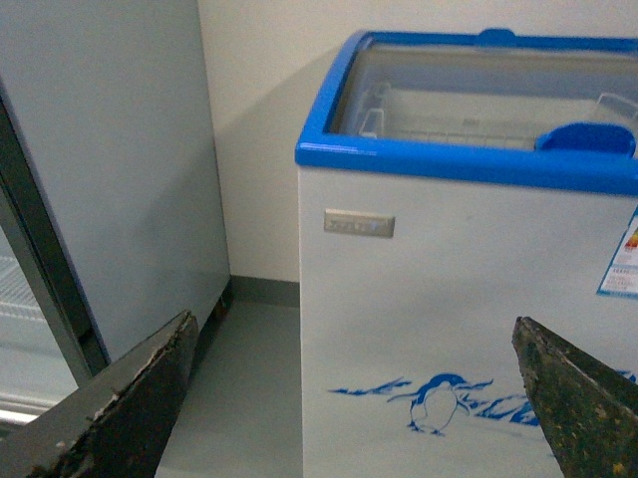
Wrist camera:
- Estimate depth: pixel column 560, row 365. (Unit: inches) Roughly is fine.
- ~3 in
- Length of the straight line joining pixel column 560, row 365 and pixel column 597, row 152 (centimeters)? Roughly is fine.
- ~35 cm
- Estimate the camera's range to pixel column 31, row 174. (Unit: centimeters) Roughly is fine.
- ~49 cm
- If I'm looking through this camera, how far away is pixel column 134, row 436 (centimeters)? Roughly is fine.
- ~7 cm
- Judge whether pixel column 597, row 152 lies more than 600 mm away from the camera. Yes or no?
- no
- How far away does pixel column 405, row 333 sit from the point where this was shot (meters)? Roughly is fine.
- ~0.47 m
